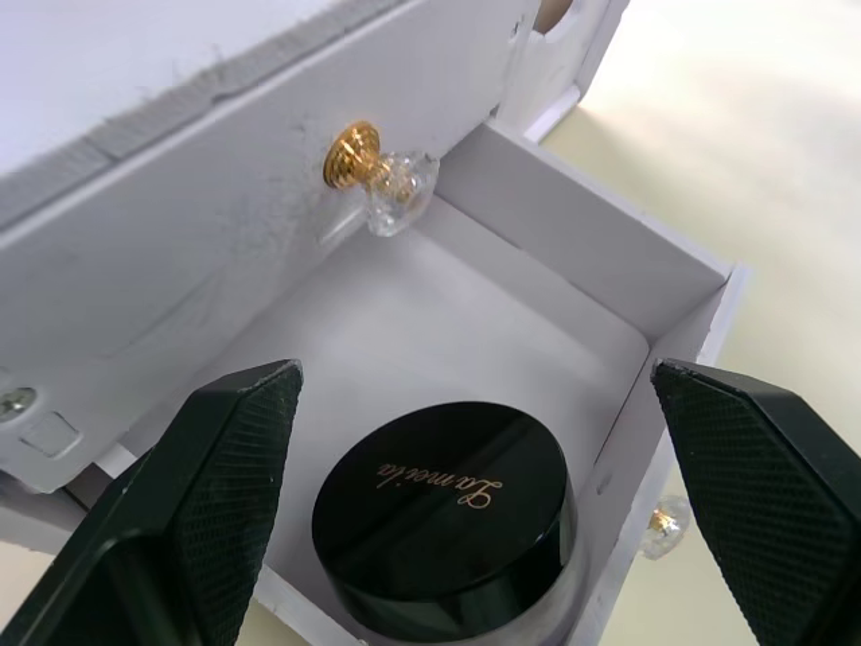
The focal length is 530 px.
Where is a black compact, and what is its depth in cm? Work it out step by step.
Pixel: (444, 518)
Edge pixels: (319, 560), (570, 488)
Span in pixels = sqrt((570 - 319)**2 + (560 - 488)**2) = 261 px
True span ~ 4.3 cm
Depth = focal length * true span / span in pixels = 530 * 4.3 / 261 = 8.7 cm
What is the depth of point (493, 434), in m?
0.10
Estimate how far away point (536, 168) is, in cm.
16.0
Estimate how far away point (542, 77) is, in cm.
19.9
